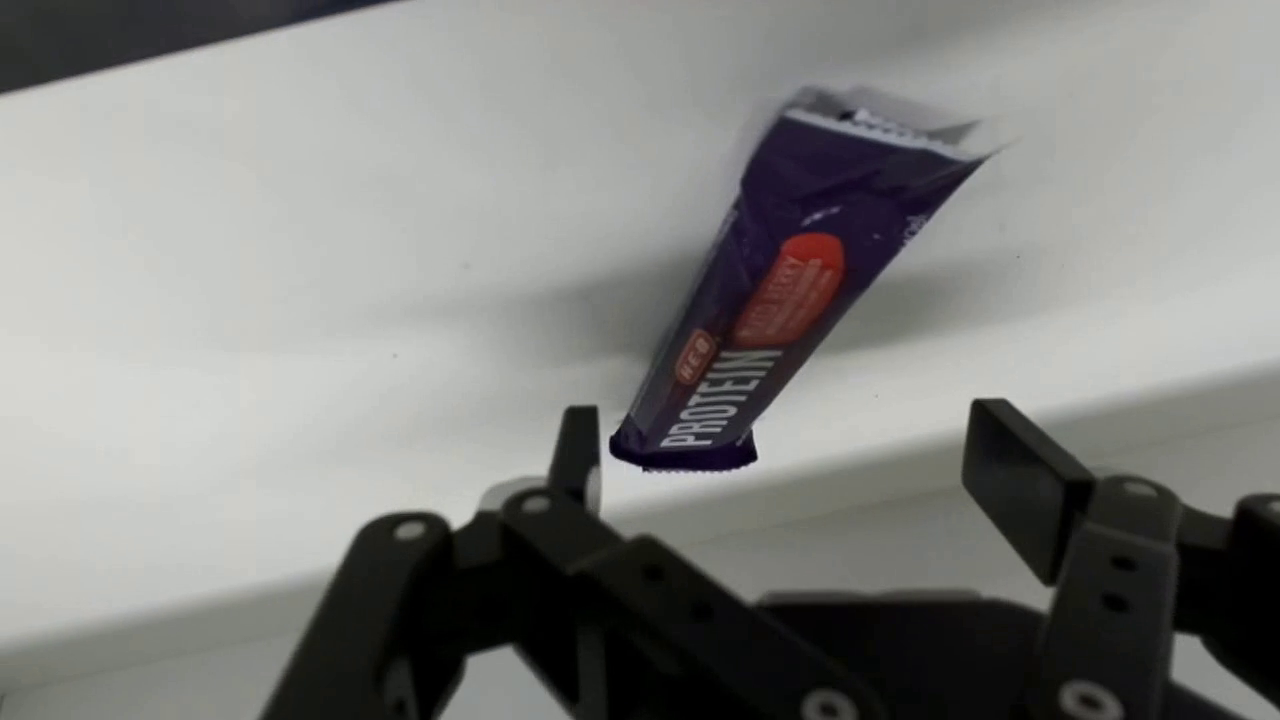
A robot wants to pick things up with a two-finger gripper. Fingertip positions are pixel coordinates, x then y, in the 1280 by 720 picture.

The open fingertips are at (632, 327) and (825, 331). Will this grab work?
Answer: Yes

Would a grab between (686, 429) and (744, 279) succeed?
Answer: No

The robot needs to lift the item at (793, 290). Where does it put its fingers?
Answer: [[604, 329], [853, 327]]

